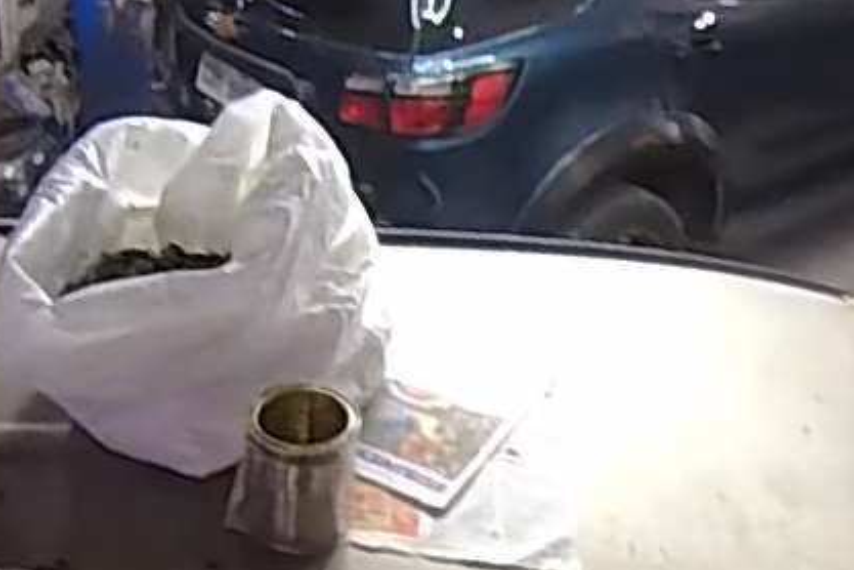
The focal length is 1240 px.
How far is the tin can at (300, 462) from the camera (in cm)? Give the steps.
Edge pixels: (315, 387), (279, 554)
Physical size ≈ 15.5 cm
Size in pixels = √((315 - 279)² + (554 - 387)²) = 171 px
Depth = focal length × physical size / size in pixels = 1240 × 15.5 / 171 = 112.4 cm
